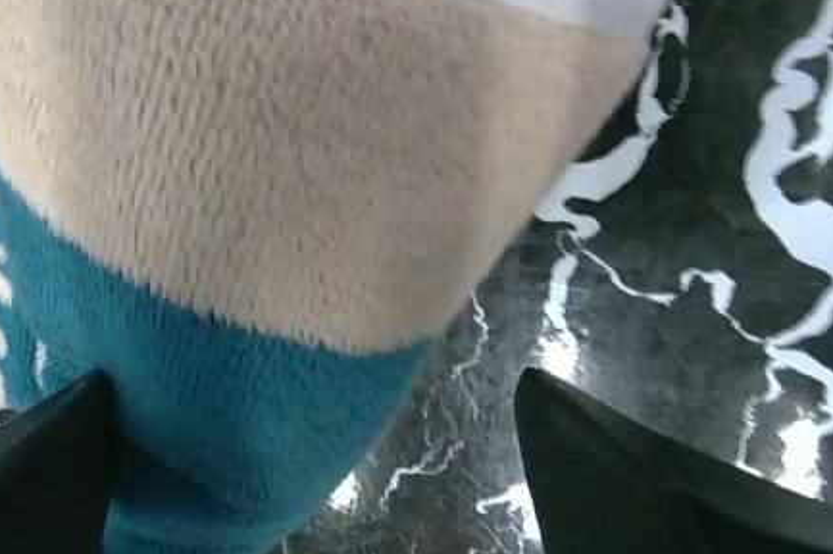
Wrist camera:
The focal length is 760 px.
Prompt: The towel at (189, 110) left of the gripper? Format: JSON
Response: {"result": true}

